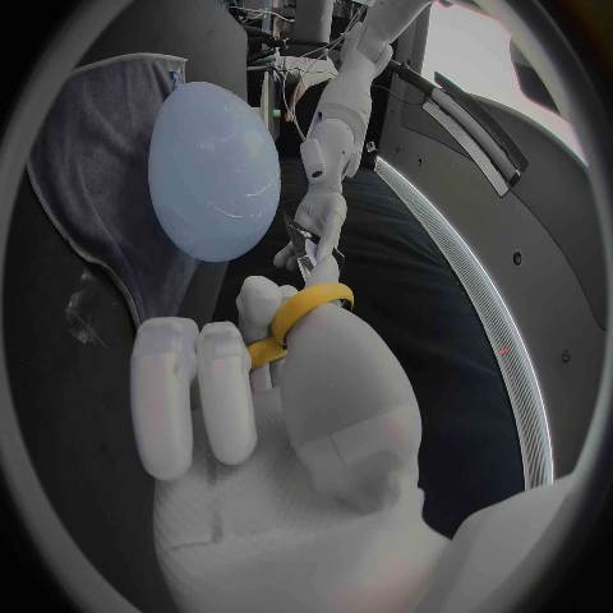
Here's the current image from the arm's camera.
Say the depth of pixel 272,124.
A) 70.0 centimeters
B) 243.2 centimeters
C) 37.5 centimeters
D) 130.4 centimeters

D

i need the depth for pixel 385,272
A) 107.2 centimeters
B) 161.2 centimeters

A

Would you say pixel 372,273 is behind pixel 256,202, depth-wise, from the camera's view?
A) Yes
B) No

A

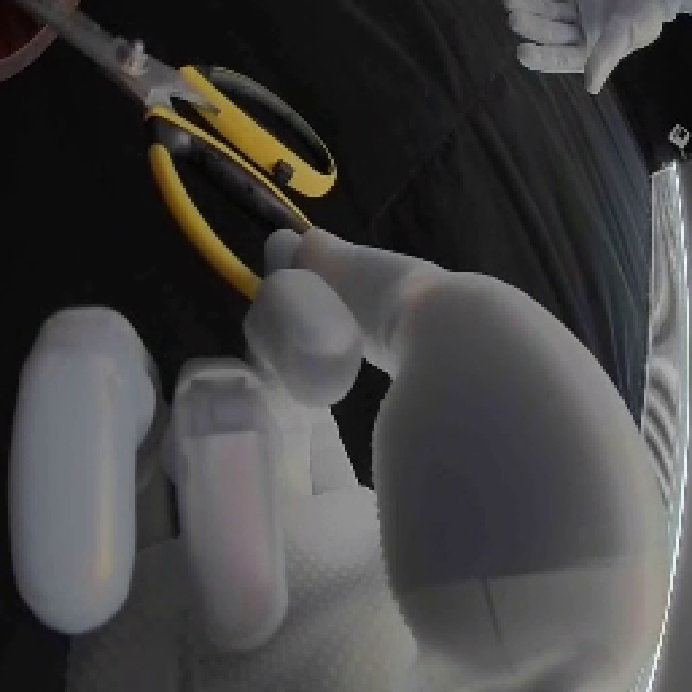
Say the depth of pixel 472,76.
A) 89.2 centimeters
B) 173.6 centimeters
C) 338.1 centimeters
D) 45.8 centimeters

A

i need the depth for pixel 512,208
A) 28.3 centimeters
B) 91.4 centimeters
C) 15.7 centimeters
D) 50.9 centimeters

B

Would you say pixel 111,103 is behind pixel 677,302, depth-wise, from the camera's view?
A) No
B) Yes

A

